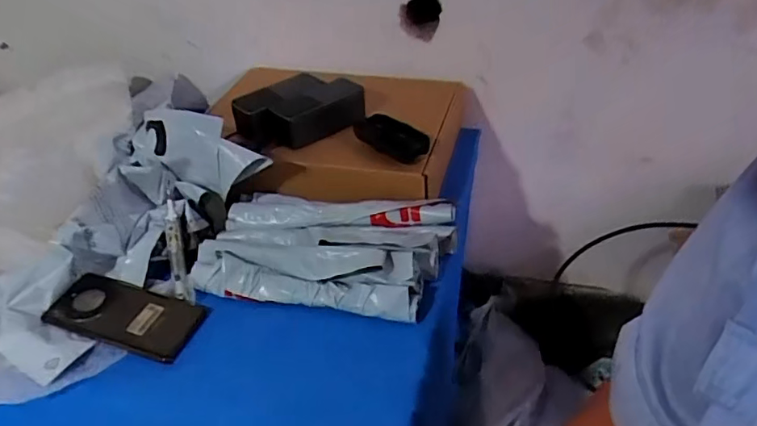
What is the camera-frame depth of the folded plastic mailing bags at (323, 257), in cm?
63.9
